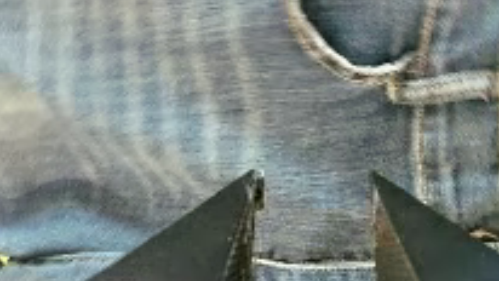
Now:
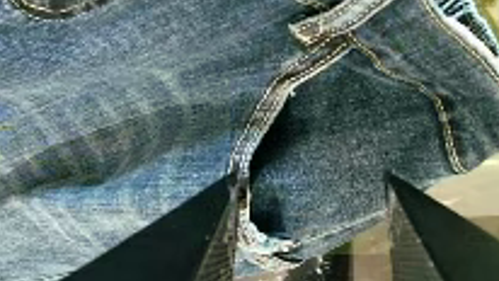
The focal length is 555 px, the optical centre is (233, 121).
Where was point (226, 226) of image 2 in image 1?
on the gripper
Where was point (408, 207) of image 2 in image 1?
on the gripper
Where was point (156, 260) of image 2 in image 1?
on the gripper
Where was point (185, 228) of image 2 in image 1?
on the gripper
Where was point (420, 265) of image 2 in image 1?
on the gripper
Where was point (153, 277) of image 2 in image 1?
on the gripper
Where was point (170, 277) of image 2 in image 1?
on the gripper
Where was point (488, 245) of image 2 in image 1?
on the gripper
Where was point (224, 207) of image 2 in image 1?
on the gripper
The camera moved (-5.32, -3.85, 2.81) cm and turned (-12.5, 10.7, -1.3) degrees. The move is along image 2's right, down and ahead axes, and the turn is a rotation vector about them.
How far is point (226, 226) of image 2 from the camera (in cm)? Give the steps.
Same point in image 1: it moves with the camera, so can't triangulate
Estimated depth ≈ 14.1 cm
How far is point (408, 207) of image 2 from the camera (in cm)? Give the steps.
Same point in image 1: it moves with the camera, so can't triangulate
Estimated depth ≈ 13.7 cm
